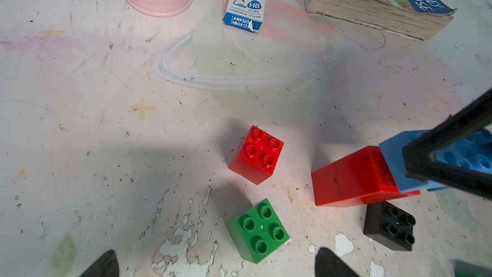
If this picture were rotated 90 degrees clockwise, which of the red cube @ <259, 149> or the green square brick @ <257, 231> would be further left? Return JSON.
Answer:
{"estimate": "the green square brick"}
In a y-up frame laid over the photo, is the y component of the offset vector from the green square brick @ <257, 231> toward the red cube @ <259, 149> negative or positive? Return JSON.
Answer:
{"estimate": "positive"}
